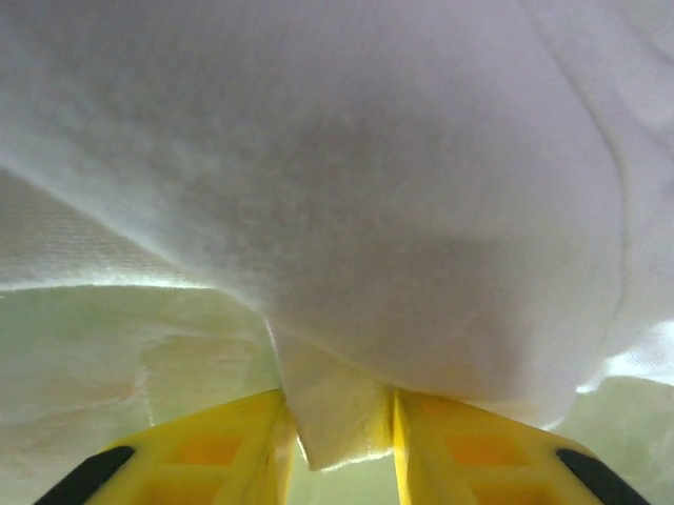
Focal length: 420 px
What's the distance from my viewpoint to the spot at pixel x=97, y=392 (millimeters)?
75 mm
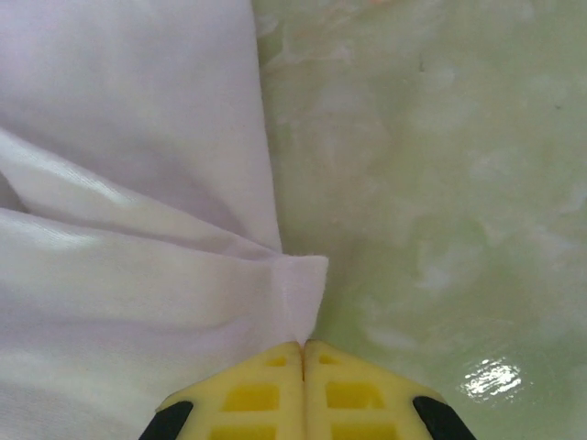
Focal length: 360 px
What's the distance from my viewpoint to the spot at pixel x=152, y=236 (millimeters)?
127 mm
